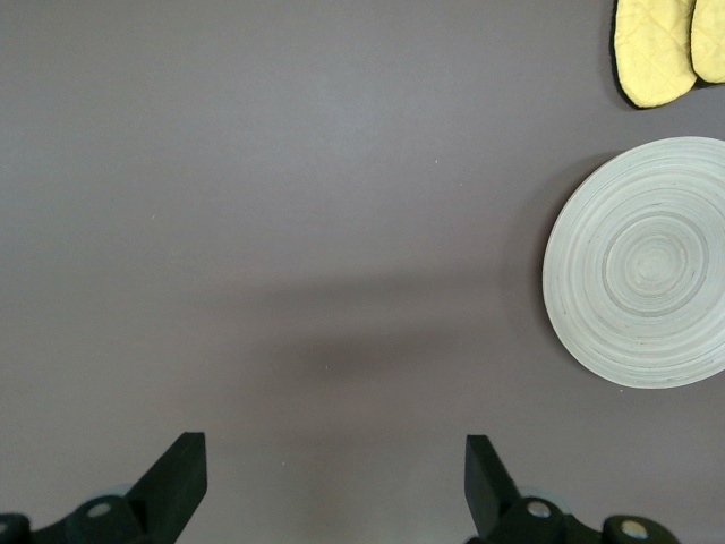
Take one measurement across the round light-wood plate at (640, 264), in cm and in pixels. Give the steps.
True size ≈ 28.8 cm
Edge pixels: (633, 149), (633, 387)
Size in the image = 387 - 149 = 238 px
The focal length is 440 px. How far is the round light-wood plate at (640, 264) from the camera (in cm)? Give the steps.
Depth = focal length × true size / size in the image = 440 × 28.8 / 238 = 53.2 cm
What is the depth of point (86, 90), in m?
0.497
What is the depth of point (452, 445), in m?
0.587
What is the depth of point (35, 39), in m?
0.487
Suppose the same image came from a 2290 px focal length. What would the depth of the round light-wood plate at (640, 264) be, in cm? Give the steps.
Depth = focal length × true size / size in the image = 2290 × 28.8 / 238 = 277.1 cm
